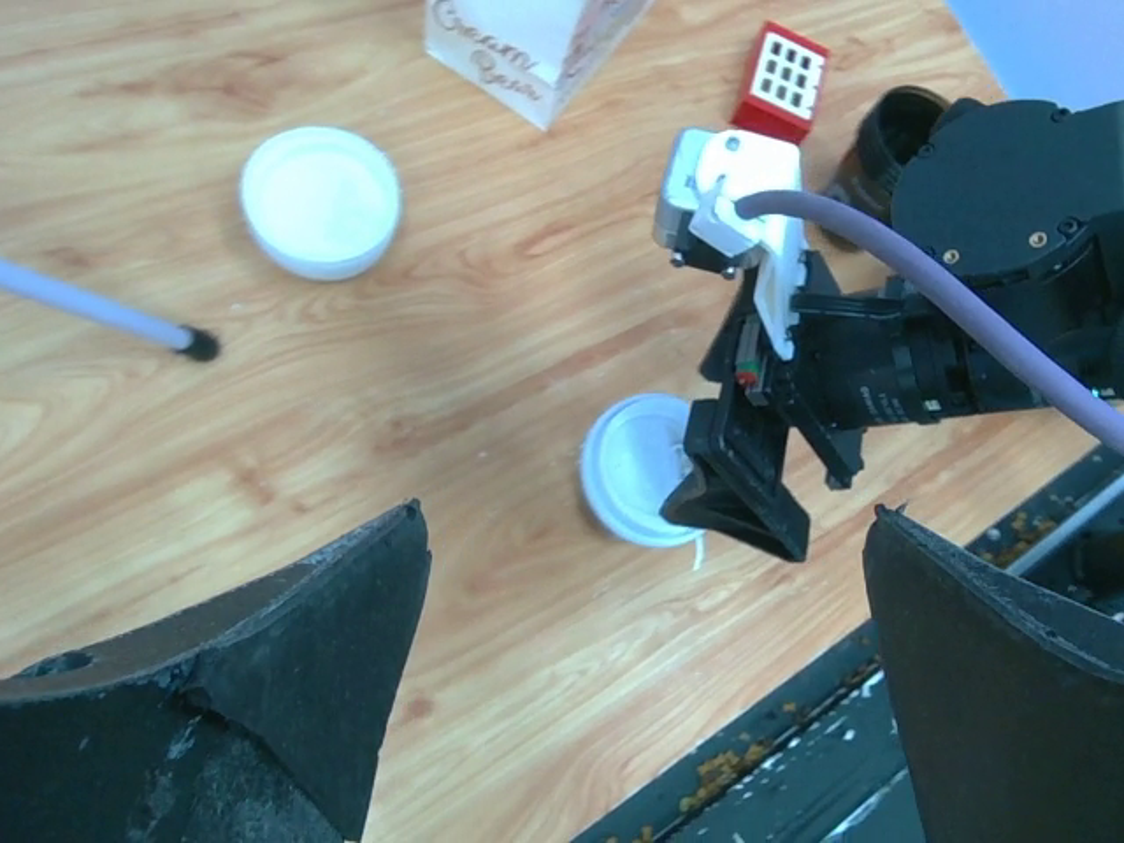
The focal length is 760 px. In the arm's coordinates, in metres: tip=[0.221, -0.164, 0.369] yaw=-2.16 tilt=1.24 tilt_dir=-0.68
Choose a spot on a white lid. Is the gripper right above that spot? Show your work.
White lid: at (320, 192)
Where the gripper would land: (486, 638)
Gap right in the picture: about -0.131 m
Gap up in the picture: about 0.266 m
Picture right, in the arm's axes = (cos(yaw), sin(yaw)) = (cos(-2.16), sin(-2.16)) = (-0.556, -0.831)
Picture up, in the arm's axes = (-sin(yaw), cos(yaw)) = (0.831, -0.556)
Move = gap right * picture right + gap up * picture up = -0.131 * (-0.556, -0.831) + 0.266 * (0.831, -0.556) = (0.294, -0.039) m
New position = tip + move = (0.221, -0.164) + (0.294, -0.039) = (0.515, -0.203) m
Length of the move = sqrt(0.294^2 + (-0.039)^2) = 0.297 m
Lined up (within 0.02 m)? 0.297 >= 0.02, so no
